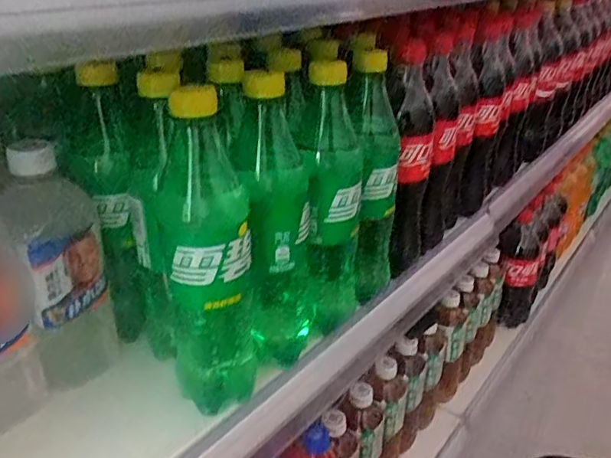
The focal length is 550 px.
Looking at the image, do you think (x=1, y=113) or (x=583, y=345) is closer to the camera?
(x=1, y=113)

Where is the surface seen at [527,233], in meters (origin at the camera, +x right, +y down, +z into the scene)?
(0.479, 0.011, 1.181)

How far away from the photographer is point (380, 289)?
59.6 cm

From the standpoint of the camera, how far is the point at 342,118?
1.544 feet

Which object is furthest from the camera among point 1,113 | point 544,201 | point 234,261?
point 544,201

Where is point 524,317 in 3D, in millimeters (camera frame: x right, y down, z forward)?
(478, 193, 1195)

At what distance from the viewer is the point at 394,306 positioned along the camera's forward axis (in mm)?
581

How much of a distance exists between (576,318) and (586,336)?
5.2cm

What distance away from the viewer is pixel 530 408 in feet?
4.10

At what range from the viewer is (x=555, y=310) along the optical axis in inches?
56.71

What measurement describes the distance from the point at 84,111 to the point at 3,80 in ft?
0.21

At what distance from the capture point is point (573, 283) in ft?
4.92

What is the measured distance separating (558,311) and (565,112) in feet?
2.02

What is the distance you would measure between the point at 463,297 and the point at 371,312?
453mm

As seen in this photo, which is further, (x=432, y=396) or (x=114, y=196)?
(x=432, y=396)

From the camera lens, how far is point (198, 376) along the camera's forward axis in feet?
1.40

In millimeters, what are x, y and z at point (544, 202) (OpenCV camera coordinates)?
(523, -58, 1198)

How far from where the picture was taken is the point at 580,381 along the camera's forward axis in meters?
1.34

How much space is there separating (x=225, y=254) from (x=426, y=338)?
56.6 centimetres

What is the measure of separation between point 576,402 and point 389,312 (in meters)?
0.98

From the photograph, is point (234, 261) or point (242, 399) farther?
point (242, 399)

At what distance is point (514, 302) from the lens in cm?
116.2

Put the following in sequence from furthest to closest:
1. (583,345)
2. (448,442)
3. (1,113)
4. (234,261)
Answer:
(583,345) > (448,442) > (1,113) > (234,261)
